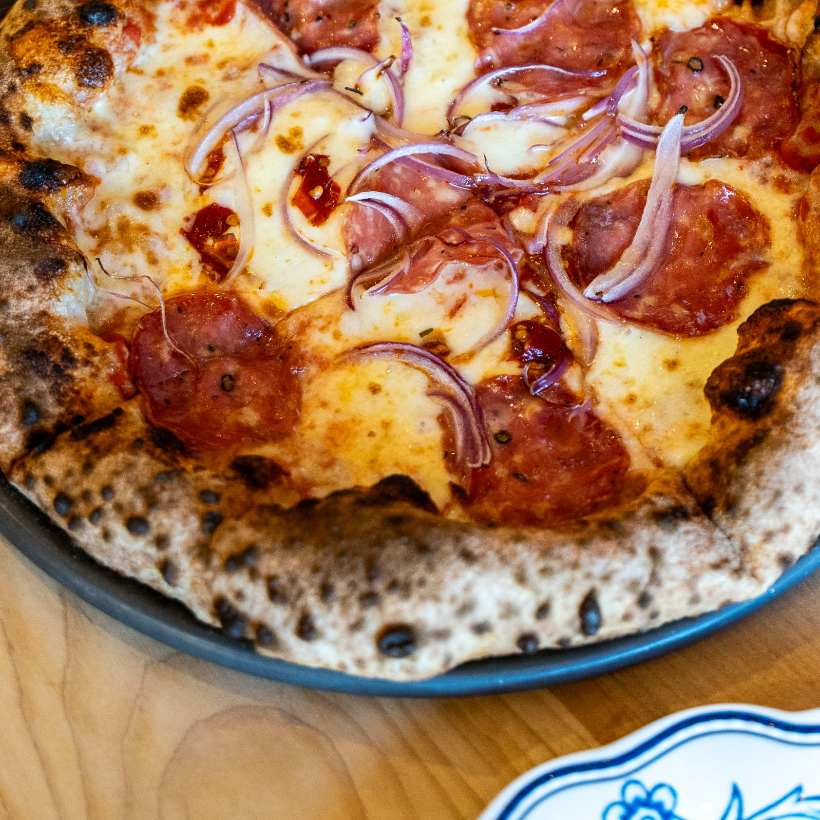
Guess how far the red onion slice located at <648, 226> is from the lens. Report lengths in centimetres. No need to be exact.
approx. 63 cm

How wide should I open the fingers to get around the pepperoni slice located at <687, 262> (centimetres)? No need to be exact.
approx. 5 cm

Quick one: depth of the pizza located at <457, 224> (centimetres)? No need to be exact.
approx. 64 cm

